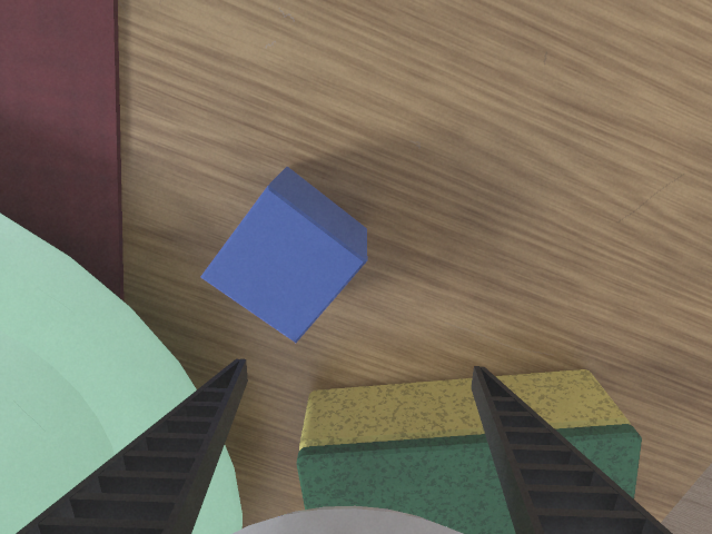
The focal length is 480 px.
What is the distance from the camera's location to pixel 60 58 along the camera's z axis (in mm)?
147

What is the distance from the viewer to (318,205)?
0.15 metres

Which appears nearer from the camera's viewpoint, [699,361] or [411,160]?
[411,160]

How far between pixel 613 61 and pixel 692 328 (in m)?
0.10

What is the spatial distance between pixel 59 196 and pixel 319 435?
4.72 inches

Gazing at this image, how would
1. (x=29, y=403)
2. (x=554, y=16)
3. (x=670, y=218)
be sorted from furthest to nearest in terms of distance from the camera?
(x=29, y=403) > (x=670, y=218) > (x=554, y=16)

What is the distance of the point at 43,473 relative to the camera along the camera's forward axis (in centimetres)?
20.0

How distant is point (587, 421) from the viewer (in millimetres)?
157

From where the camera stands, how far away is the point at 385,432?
161mm

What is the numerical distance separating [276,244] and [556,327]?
11.1 cm

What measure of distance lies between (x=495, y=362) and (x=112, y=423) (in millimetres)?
151

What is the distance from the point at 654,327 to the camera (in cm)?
17.8

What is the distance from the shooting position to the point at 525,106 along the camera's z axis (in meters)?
0.15

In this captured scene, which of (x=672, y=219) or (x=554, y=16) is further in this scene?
(x=672, y=219)

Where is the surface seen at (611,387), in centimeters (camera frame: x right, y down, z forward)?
(10.0, 4.7, 18.8)

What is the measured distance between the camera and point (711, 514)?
4.130 ft

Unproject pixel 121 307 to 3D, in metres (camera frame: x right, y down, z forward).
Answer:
(-0.074, 0.013, 0.150)
